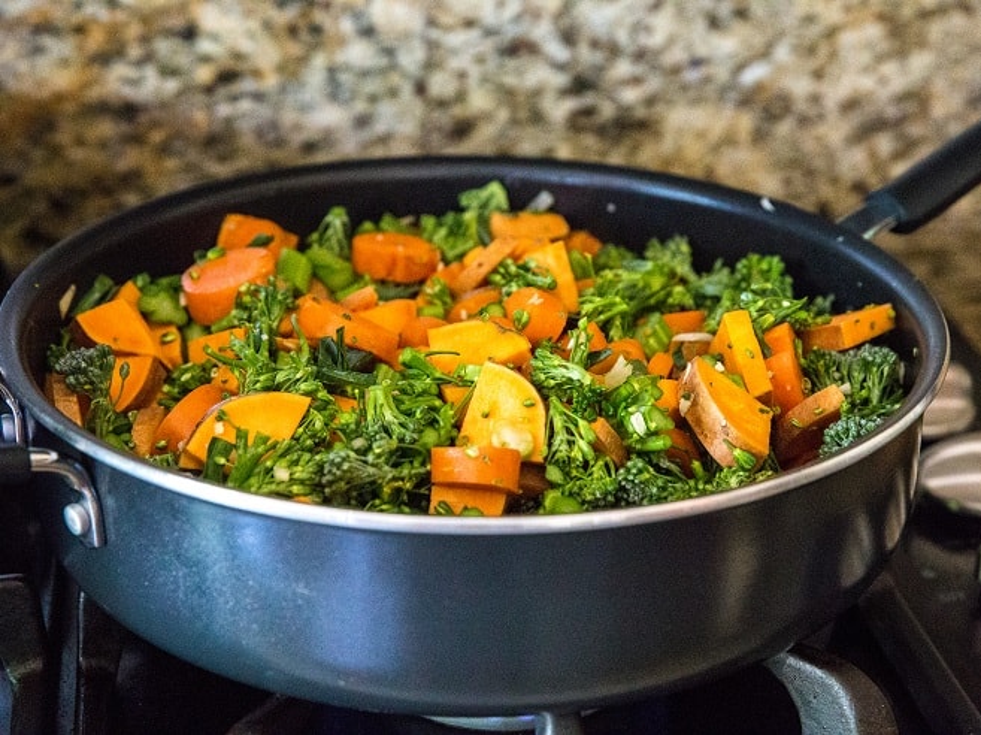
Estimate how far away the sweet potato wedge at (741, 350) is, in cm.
98.7
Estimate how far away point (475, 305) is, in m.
1.032
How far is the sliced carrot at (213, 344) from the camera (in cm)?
101.1
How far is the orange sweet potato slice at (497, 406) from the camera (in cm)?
94.2
